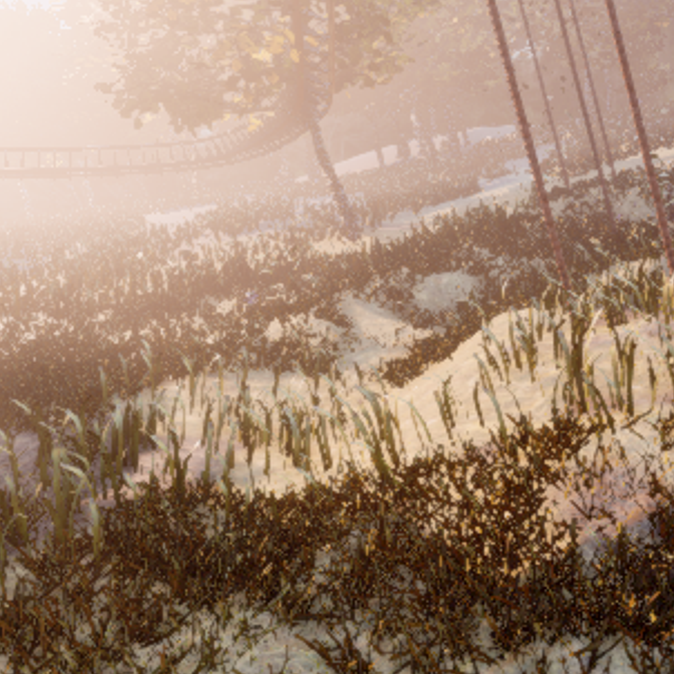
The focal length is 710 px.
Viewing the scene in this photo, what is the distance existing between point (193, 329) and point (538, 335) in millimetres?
12069

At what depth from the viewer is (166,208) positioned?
63.6 meters

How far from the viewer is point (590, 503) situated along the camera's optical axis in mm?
7449

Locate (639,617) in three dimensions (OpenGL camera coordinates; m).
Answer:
(2.54, -2.29, -5.97)

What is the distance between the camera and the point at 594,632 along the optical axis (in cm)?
605

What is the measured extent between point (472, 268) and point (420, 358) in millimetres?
7265

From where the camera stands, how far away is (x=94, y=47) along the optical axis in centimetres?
6449

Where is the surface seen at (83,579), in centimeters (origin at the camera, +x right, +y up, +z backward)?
(-246, -236, -782)

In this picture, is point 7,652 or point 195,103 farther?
point 195,103

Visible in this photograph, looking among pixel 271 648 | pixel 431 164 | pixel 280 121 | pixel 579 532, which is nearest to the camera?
pixel 271 648

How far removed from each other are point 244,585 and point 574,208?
24363 millimetres

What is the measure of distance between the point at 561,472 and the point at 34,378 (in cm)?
1272

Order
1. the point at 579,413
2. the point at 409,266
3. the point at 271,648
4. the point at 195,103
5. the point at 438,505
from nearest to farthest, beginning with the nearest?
1. the point at 271,648
2. the point at 438,505
3. the point at 579,413
4. the point at 409,266
5. the point at 195,103

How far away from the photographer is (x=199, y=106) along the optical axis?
3153 centimetres

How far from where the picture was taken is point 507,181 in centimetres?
4708

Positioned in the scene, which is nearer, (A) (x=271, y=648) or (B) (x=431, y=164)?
(A) (x=271, y=648)

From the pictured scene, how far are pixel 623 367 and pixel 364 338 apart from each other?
9278mm

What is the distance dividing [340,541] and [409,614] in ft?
4.29

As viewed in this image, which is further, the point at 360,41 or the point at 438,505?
the point at 360,41

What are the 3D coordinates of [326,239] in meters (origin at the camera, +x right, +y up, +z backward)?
(-0.32, 5.15, -36.61)

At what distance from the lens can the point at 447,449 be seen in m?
9.99

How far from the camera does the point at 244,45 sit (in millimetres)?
28743

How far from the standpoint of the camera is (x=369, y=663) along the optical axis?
6.73 m
